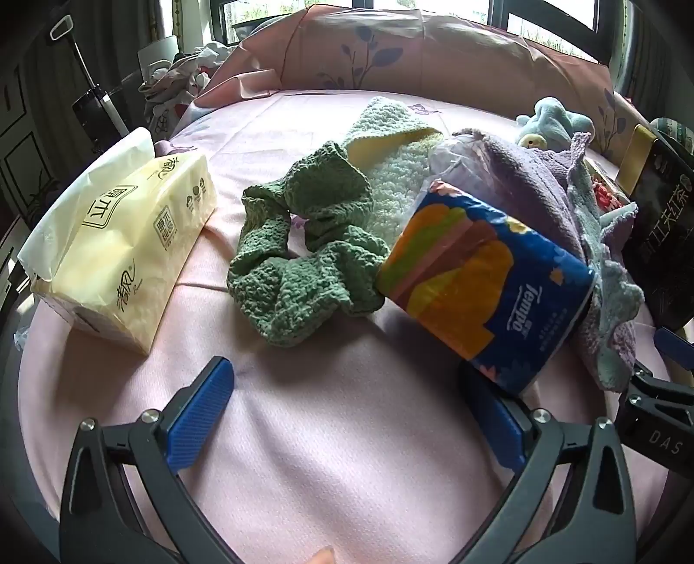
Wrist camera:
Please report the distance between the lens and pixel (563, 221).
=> Roughly 8.8 centimeters
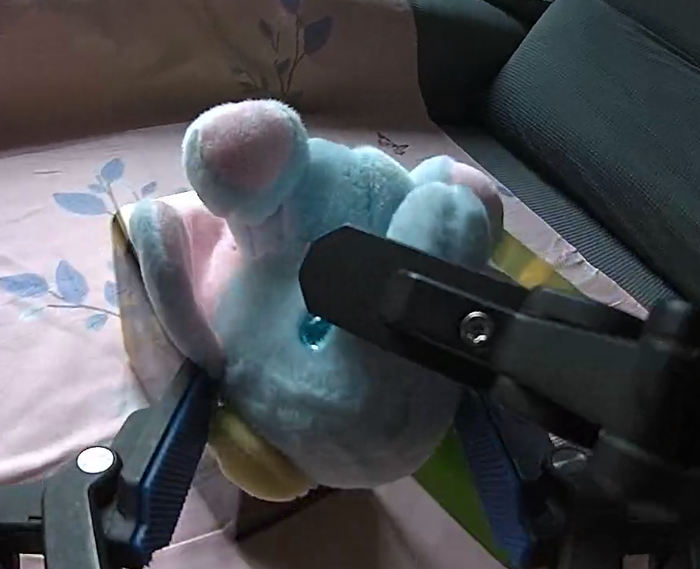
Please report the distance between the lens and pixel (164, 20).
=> Roughly 48.3 centimeters
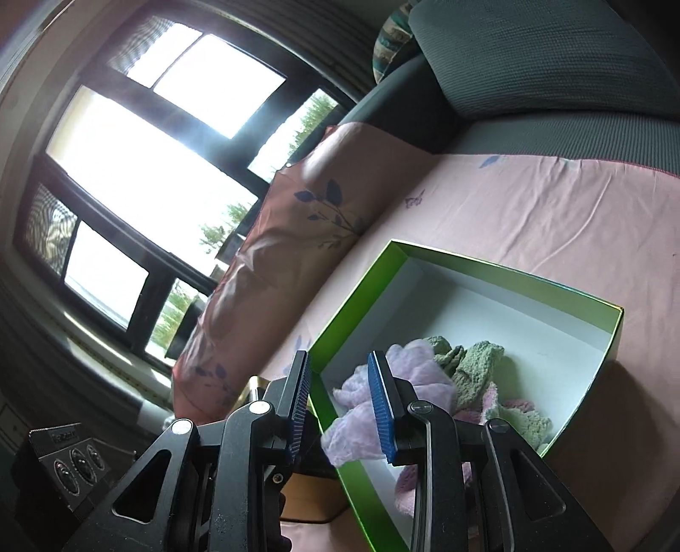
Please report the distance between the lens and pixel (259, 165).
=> Roughly 114.4 centimeters
